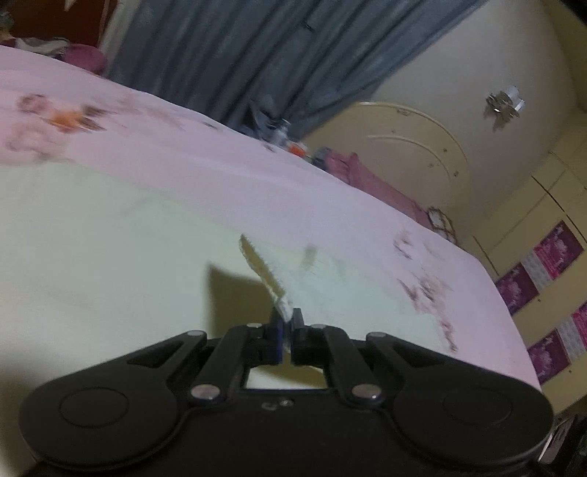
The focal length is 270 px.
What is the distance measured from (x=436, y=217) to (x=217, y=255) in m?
2.151

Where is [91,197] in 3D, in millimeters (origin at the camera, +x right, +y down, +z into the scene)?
(-150, -40, 167)

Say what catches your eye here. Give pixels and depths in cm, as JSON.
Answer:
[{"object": "pink floral bedsheet", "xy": [227, 176], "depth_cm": 28.6}, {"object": "cream garment", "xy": [110, 264], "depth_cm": 15.2}]

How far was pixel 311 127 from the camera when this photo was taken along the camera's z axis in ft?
4.492

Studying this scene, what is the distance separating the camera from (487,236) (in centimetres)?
212.0

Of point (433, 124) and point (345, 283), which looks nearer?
point (345, 283)

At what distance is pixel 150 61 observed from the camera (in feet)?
3.128

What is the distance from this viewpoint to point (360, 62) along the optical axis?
1.150m

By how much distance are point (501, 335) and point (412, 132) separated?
136.9 cm

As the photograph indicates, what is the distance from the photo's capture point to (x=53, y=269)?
0.402 ft

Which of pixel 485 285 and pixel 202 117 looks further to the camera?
pixel 485 285

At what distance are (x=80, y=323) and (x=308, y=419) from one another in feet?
0.458

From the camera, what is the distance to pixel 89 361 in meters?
0.110

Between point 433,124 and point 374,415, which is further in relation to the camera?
point 433,124

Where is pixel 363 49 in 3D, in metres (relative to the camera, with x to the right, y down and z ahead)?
(0.387, -1.033, 1.090)

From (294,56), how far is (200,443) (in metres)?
1.453

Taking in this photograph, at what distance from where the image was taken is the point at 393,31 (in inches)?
39.49

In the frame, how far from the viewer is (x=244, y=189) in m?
0.291
